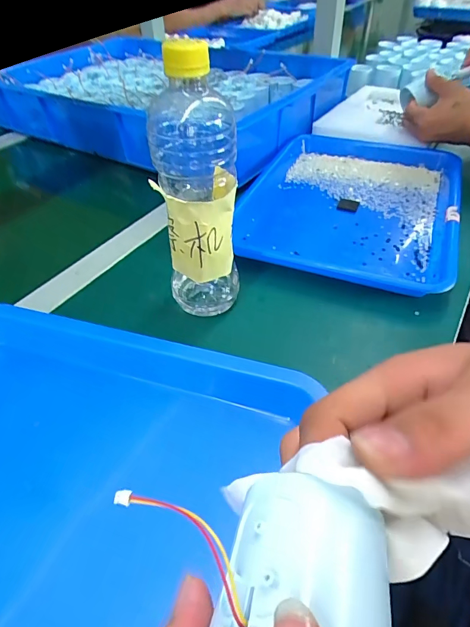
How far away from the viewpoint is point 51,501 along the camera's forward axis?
290mm

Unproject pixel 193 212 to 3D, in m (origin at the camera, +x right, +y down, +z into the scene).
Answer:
(-0.032, -0.077, 0.301)

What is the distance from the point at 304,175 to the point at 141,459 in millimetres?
456

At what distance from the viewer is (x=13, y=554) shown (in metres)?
0.27

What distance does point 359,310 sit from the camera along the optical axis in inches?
15.67

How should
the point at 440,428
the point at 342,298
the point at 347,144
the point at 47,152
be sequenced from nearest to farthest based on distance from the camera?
the point at 440,428
the point at 342,298
the point at 347,144
the point at 47,152

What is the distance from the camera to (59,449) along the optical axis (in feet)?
1.02

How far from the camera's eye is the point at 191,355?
0.31m

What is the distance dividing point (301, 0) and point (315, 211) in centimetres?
149.3

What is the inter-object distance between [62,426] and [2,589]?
109 mm

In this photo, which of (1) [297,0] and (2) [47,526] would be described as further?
(1) [297,0]

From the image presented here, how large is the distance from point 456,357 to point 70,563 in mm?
265

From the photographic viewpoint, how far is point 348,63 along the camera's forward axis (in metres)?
0.71

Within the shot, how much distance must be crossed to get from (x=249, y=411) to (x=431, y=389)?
17.2 cm

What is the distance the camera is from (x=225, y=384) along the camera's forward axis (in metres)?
0.31

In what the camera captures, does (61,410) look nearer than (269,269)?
Yes

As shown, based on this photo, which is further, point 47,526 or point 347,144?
point 347,144

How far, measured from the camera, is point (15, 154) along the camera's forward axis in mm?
766

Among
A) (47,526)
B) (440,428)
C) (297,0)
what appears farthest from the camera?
(297,0)

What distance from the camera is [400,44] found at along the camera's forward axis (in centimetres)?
97.8

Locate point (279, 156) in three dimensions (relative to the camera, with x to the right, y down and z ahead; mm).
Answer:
(70, -244, 619)

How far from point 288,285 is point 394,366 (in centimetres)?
25.6

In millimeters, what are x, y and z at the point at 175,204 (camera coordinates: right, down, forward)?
(-44, -82, 298)
